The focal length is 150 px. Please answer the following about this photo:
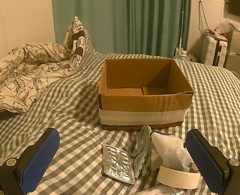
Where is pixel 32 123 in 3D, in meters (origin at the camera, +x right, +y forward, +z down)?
(-0.255, 0.395, 0.079)

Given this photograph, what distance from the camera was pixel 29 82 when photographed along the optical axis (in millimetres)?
486

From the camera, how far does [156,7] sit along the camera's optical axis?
189.5 cm

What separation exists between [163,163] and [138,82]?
0.983 feet

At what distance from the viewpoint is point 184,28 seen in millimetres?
1939

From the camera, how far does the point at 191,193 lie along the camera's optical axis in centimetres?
23.4

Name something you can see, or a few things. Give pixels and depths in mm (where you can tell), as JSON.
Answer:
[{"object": "masking tape roll", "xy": [178, 176], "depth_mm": 225}, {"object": "cardboard box", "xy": [144, 95]}]

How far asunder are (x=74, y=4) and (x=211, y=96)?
1.048 metres

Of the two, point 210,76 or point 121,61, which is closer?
point 121,61

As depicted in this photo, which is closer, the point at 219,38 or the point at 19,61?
the point at 19,61

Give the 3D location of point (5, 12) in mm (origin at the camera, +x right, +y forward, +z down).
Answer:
(-469, 417, -329)

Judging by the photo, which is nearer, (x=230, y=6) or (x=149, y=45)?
(x=230, y=6)

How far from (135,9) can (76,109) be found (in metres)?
2.100

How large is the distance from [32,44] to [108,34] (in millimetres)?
1089

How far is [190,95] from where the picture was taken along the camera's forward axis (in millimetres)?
320

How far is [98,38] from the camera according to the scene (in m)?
1.350

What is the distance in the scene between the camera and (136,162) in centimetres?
30.1

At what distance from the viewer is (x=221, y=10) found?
154.3cm
